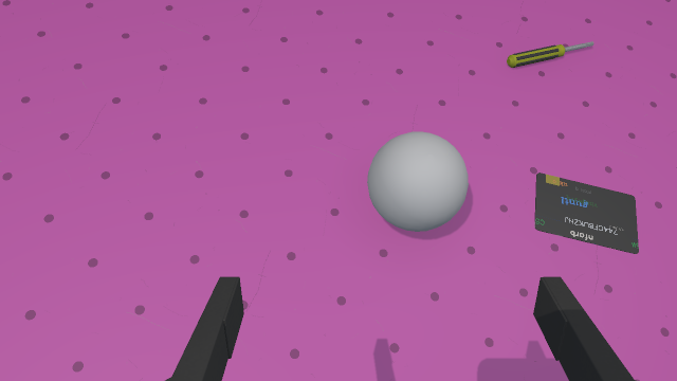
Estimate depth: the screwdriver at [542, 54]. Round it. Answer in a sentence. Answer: The z-distance from the camera to the screwdriver at [542, 54] is 47cm.
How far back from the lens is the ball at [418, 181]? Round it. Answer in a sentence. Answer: Looking through the camera, the ball at [418, 181] is about 33cm away.
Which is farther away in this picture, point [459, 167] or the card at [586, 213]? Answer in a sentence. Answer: Of the pair point [459, 167] and the card at [586, 213], the one farther out is the card at [586, 213].
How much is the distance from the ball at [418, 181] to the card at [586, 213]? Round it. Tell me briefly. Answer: Straight-line distance, the ball at [418, 181] to the card at [586, 213]: 17cm.
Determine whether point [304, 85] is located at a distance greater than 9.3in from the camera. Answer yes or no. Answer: Yes
